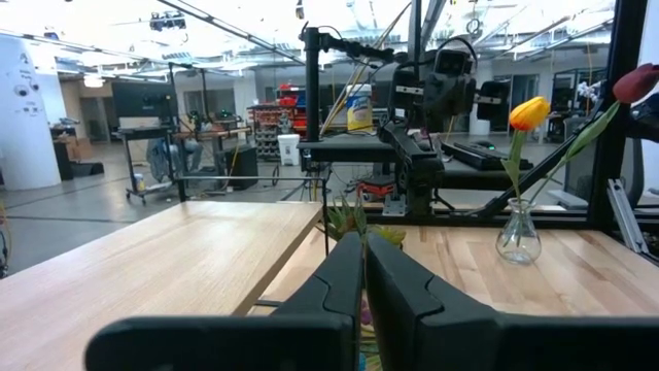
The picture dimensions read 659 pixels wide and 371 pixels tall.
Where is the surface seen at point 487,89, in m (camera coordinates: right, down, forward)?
(0.254, -0.163, 0.542)

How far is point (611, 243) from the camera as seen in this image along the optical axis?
61.7 centimetres

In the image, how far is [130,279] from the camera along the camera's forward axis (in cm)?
23.9

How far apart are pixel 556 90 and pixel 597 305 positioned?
4.399 metres

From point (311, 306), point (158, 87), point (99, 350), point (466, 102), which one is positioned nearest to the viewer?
point (99, 350)

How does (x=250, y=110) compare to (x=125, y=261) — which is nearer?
(x=125, y=261)

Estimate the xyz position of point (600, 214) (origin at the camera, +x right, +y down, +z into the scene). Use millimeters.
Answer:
(549, 53, 675)

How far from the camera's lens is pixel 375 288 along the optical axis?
0.086 meters

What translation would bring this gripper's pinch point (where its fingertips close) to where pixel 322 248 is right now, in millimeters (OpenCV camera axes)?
(-29, 96, 532)

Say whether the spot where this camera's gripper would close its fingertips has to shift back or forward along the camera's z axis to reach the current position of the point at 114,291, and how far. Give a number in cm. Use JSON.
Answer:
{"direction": "forward", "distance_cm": 11.1}

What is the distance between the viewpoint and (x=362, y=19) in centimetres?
408.6

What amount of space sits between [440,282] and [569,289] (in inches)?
21.00

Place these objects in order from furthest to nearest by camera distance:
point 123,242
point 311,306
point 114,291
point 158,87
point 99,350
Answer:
point 158,87 > point 123,242 > point 114,291 > point 311,306 > point 99,350

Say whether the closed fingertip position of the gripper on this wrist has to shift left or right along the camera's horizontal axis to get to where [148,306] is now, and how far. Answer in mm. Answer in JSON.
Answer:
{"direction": "left", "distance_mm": 123}

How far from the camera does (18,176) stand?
3.855 meters

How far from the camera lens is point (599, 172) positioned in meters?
0.663

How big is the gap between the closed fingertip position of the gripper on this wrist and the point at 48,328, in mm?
183

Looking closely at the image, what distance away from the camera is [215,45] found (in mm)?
4353

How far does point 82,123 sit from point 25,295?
216.84 inches

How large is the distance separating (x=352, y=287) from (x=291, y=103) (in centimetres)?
452.1

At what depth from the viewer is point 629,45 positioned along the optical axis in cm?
58.1

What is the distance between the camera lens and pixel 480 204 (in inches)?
32.24

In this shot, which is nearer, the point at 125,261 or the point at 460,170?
the point at 125,261

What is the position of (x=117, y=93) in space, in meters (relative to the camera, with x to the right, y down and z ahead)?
(-2.233, -0.993, 3.436)

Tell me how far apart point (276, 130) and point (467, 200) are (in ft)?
12.639

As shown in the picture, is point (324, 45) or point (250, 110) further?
point (250, 110)

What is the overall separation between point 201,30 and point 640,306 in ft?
16.155
